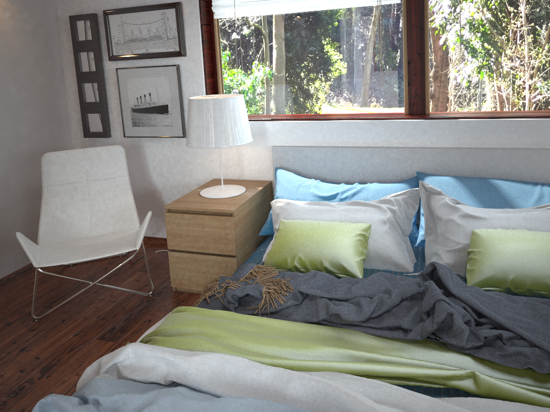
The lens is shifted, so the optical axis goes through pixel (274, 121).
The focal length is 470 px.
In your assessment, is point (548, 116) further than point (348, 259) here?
Yes

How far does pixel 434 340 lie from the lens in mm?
1517

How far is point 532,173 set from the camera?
8.29 ft

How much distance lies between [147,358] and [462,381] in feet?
3.09

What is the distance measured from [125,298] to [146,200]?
2.93 ft

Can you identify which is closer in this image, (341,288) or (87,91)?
(341,288)

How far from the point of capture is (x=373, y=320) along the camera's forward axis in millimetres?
1613

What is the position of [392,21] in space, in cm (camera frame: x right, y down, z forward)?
(71, -60, 283)

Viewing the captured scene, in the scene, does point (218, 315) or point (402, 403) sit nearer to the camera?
point (402, 403)

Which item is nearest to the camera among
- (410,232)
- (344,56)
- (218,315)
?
(218,315)

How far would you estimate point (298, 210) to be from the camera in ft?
8.12

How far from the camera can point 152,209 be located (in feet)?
11.3

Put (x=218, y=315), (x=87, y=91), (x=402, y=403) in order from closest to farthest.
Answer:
(x=402, y=403), (x=218, y=315), (x=87, y=91)

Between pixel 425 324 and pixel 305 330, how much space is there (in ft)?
1.31

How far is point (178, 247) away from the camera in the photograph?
264 cm

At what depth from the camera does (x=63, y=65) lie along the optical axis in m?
3.53

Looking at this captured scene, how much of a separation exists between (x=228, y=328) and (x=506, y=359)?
87 cm

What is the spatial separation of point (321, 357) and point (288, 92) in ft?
6.21

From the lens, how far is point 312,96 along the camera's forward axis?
3062 millimetres

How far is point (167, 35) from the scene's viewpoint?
10.4ft

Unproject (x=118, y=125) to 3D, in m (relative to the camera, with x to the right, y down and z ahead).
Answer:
(-1.15, 0.03, 3.44)

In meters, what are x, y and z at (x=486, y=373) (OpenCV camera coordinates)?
(0.62, 0.73, 1.36)

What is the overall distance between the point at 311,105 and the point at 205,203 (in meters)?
0.94
